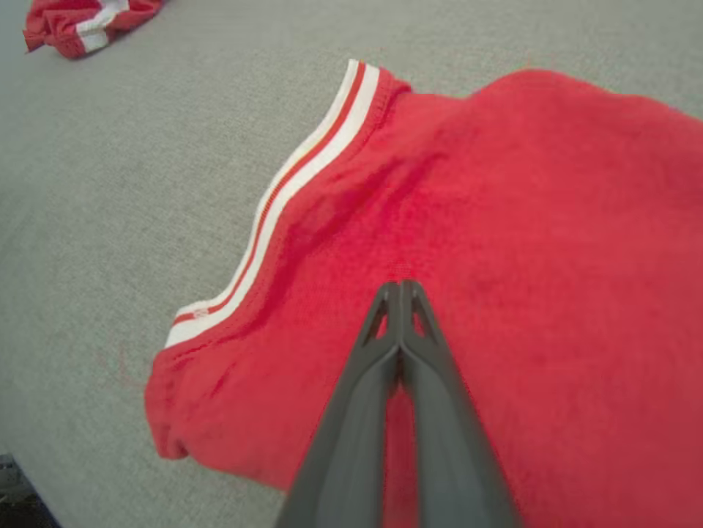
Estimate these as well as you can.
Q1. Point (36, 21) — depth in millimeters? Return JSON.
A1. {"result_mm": 344}

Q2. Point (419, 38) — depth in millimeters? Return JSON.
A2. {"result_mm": 230}

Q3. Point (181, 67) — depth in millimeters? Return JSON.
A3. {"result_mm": 292}

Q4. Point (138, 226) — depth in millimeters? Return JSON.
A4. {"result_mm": 200}

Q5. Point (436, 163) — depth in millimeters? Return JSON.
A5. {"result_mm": 154}

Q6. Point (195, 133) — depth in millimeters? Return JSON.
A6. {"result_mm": 233}

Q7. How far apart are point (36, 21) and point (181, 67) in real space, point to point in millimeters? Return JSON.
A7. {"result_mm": 184}

